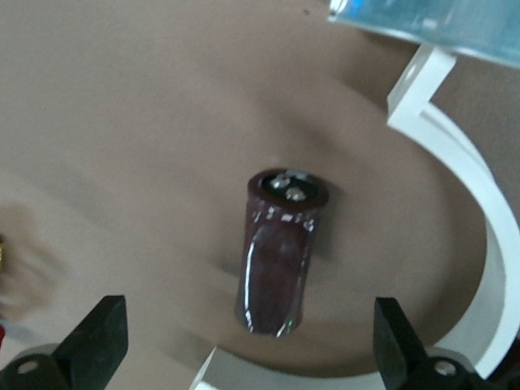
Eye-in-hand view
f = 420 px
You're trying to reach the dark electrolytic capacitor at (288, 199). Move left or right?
Going by the photo, right.

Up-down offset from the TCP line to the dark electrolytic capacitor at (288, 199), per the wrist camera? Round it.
Looks like 5cm up.

